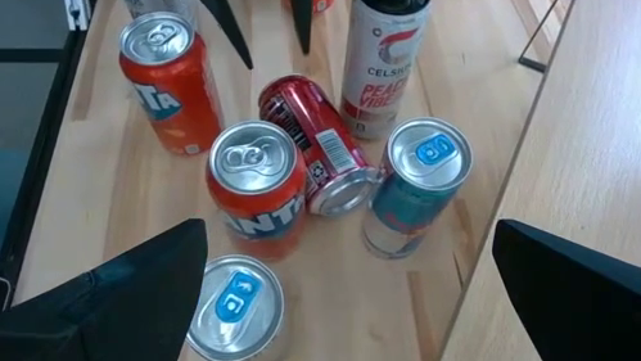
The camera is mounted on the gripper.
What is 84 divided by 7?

12

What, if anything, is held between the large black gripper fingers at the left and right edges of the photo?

The gripper is not holding anything.

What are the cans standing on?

The cans are on a light wooden surface.

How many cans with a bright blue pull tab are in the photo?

Two cans

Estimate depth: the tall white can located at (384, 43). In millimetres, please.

299 millimetres

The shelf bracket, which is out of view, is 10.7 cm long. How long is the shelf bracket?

10.7 cm

